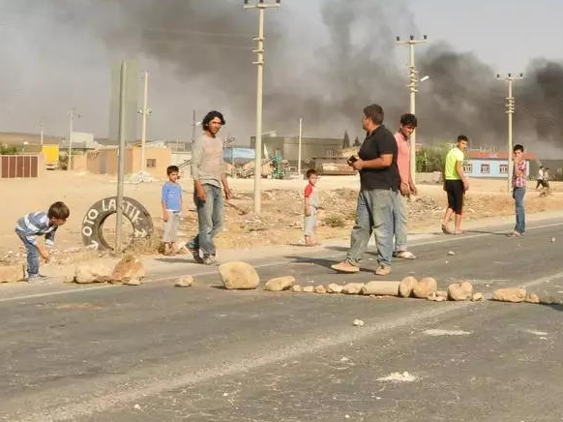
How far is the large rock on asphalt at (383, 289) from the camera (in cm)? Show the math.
Edges: (362, 287), (398, 288)
True span ≈ 34.3 cm
Apparent span = √((398 - 362)² + (288 - 287)²) = 36 px
Focal length ≈ 990 px
Depth = focal length × true span / apparent span = 990 × 34.3 / 36 = 943.2 cm
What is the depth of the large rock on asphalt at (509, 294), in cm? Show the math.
Edges: (491, 295), (527, 295)
True span ≈ 32.4 cm
Apparent span = 527 - 491 = 36 px
Depth = focal length × true span / apparent span = 990 × 32.4 / 36 = 891.0 cm
